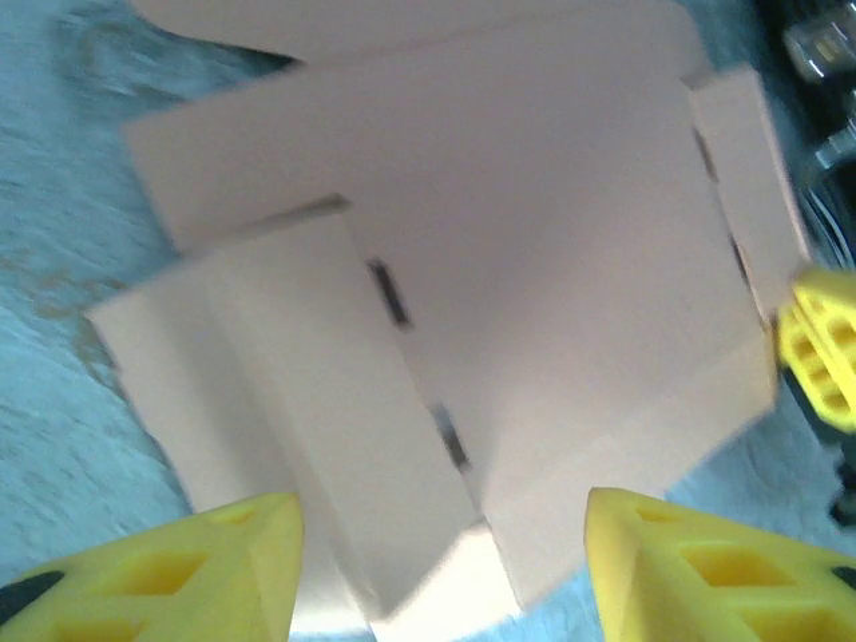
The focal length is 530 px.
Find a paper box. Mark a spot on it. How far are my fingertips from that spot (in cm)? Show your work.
Where the fingertips would meet: at (441, 519), depth ≈ 9.3 cm
Paper box: at (551, 268), depth ≈ 16.9 cm
Ahead = object depth - fingertip depth = 16.9 - 9.3 = 7.6 cm
Right of the fingertips ≈ 3.6 cm
Down from the fingertips ≈ -5.2 cm
Distance = √(ahead² + right² + down²) = √(7.6² + 3.6² + (-5.2)²) = 9.9 cm
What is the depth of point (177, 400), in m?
0.136
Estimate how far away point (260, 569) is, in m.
0.074
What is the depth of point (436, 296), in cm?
15.2
